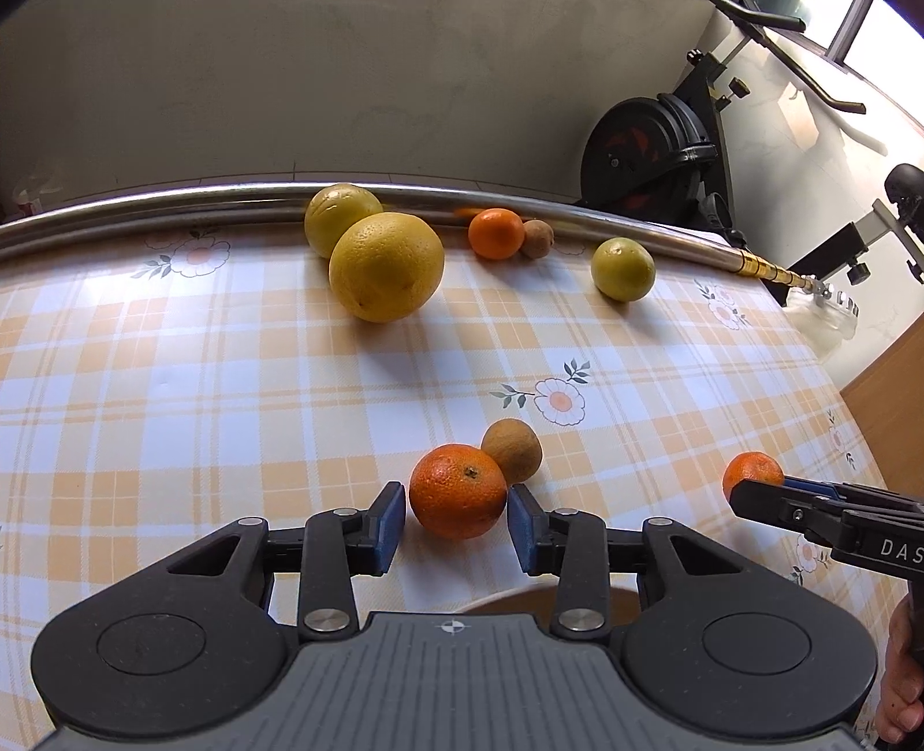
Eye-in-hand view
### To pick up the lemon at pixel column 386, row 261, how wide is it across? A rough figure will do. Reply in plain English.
To fit around the lemon at pixel column 386, row 261, the fingers should spread 58mm.

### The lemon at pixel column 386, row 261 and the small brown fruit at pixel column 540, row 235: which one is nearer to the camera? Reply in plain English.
Comparing the lemon at pixel column 386, row 261 and the small brown fruit at pixel column 540, row 235, the smaller distance from the camera belongs to the lemon.

